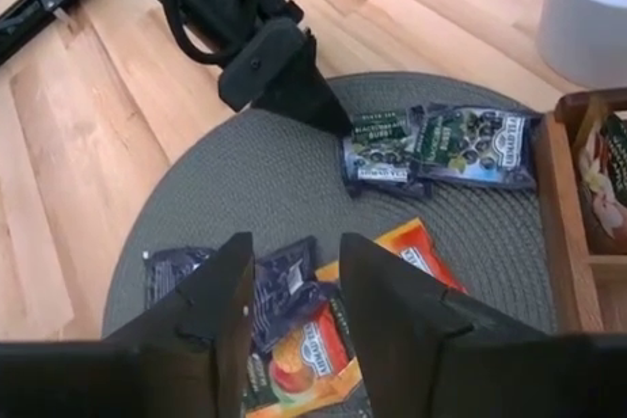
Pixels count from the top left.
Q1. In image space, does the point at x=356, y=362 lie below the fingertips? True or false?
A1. true

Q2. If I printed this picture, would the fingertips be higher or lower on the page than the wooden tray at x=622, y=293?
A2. higher

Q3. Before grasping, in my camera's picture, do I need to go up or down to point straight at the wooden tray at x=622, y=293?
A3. down

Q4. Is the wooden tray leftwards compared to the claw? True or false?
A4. false

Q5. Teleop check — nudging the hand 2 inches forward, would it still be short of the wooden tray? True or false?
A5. true

